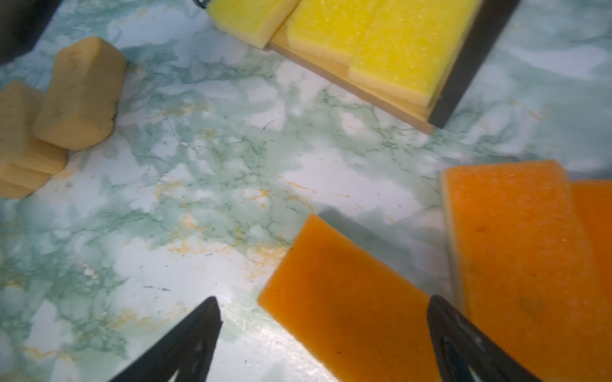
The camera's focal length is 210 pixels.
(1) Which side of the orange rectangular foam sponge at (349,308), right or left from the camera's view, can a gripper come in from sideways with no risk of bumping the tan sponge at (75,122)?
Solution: Right
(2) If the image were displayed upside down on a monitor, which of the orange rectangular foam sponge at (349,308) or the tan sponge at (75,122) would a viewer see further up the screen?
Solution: The orange rectangular foam sponge
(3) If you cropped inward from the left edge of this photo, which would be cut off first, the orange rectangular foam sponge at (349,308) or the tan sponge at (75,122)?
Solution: The tan sponge
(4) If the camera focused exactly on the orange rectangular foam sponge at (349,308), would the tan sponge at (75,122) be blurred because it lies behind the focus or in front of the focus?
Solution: Behind the focus
